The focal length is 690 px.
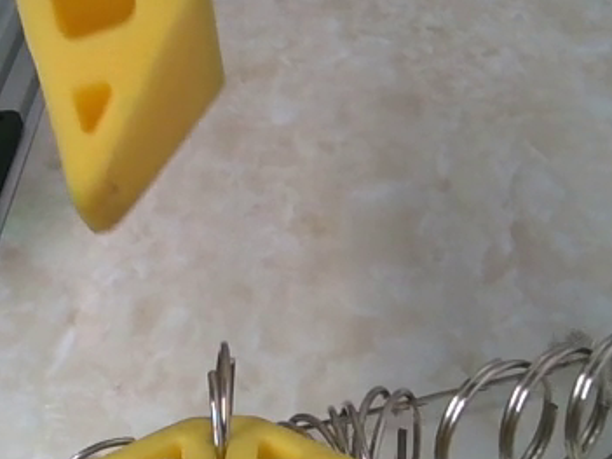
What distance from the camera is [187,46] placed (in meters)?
0.090

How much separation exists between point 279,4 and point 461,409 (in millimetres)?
384

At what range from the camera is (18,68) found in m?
0.526

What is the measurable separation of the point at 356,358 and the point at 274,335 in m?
0.043

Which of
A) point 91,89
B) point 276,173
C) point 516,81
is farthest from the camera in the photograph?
point 516,81

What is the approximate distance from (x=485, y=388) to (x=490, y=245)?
95 mm

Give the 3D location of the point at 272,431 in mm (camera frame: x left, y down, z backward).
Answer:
(4, 25, -86)

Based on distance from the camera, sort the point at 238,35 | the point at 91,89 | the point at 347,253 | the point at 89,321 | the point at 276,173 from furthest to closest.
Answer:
the point at 238,35, the point at 276,173, the point at 347,253, the point at 89,321, the point at 91,89

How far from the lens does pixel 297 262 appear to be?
389 mm

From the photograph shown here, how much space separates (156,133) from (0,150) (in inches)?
15.86

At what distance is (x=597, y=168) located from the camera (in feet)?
1.428

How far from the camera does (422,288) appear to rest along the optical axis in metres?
0.377

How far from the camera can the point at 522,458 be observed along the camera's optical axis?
307mm

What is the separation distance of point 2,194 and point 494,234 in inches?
12.01

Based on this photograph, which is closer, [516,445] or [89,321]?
[516,445]

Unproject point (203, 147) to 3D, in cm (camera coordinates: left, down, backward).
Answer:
(6.9, -5.5, -45.5)

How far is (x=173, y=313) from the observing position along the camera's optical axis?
36.6 centimetres

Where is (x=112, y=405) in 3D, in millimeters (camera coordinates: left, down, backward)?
(95, 86, -330)

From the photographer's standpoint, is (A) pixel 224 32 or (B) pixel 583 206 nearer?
(B) pixel 583 206

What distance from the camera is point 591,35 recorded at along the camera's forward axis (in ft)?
1.740

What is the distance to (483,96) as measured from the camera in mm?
485

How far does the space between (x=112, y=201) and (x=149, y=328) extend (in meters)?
0.283

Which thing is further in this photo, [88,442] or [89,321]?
[89,321]
